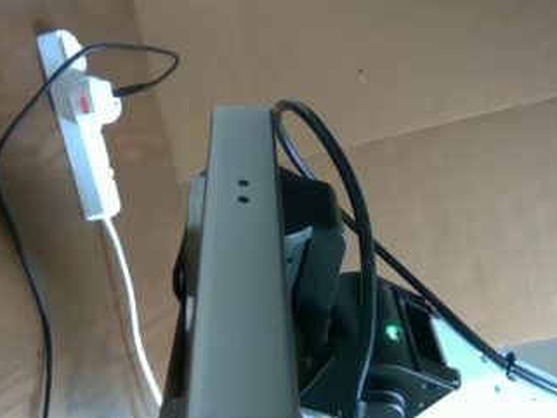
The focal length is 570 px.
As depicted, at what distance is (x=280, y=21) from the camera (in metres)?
1.004

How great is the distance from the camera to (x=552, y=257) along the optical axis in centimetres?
100.3

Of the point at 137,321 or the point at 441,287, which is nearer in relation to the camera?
the point at 137,321

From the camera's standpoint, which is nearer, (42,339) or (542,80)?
(42,339)

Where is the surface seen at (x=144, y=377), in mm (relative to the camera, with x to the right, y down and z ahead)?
(-167, 210, 689)

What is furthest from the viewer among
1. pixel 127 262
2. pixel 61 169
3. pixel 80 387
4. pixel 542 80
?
pixel 542 80

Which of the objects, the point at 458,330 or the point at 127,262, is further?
the point at 127,262

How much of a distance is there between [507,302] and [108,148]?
0.730 meters

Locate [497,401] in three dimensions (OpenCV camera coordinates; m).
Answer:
(0.123, 0.109, 0.319)

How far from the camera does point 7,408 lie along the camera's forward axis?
406 millimetres

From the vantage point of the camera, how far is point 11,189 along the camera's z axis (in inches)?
18.88

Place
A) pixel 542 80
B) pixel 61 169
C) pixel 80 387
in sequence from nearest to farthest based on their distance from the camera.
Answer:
pixel 80 387 → pixel 61 169 → pixel 542 80

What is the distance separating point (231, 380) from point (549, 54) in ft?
3.445

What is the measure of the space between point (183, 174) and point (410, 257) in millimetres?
440

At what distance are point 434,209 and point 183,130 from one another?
474 millimetres

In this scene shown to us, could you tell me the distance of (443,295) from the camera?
102.1 cm

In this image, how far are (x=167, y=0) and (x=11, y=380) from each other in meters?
0.787

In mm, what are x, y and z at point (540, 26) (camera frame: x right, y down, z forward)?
(437, -304, 974)

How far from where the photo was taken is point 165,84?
1.033 m

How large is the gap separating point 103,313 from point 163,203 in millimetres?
343

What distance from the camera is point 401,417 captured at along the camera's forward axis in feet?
0.923

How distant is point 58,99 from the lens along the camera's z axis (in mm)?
595

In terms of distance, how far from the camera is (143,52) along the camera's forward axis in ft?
3.318
